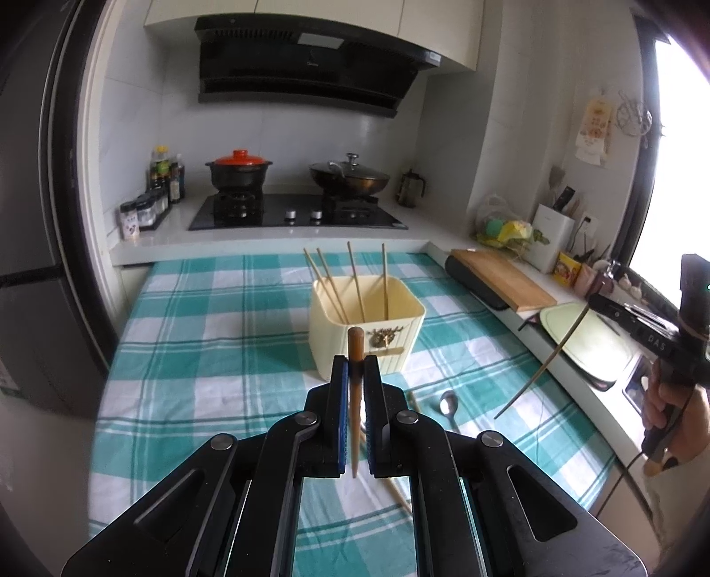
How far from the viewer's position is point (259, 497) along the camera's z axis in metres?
0.043

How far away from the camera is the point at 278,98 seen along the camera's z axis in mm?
899

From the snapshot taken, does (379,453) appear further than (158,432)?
No

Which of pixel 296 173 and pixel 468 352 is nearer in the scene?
pixel 468 352

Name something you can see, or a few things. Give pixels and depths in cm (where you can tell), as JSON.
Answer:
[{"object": "table", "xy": [199, 333], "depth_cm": 46.3}, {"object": "holder", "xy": [368, 326]}]

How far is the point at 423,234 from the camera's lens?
971 millimetres

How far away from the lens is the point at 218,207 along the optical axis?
32.90 inches

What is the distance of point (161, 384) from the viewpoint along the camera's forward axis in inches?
13.71

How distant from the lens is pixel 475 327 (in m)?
0.617

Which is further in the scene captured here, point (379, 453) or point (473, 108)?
point (473, 108)

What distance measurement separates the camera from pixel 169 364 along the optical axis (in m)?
0.385

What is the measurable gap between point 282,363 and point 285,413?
0.100 meters

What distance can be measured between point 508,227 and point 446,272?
1.065ft

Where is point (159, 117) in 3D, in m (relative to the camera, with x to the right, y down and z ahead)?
(-0.832, -0.759, 0.769)

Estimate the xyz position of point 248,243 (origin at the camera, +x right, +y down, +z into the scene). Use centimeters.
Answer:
(-28.7, -14.1, 71.2)

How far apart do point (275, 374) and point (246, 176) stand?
71.2cm

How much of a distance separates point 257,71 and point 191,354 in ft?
3.352

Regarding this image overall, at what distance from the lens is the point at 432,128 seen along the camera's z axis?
1.130 m
